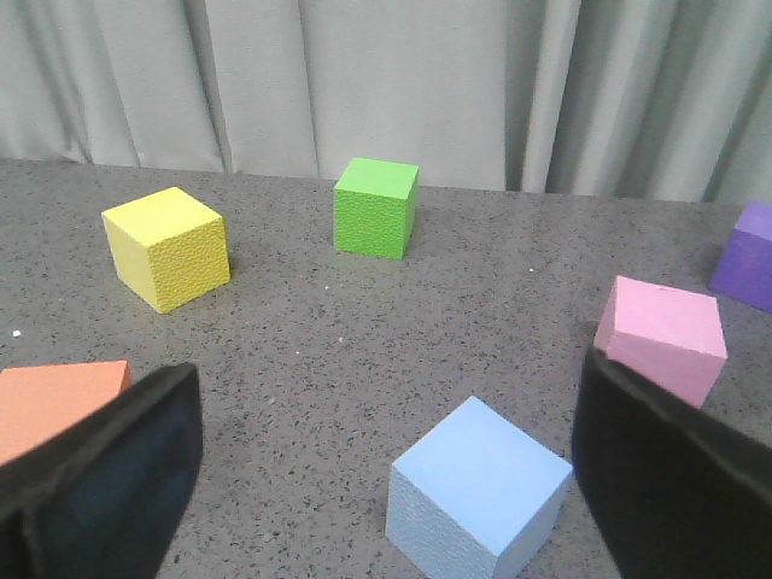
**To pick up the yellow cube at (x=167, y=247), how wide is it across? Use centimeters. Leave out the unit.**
8.9

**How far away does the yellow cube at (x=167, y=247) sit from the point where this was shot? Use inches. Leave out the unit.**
16.1

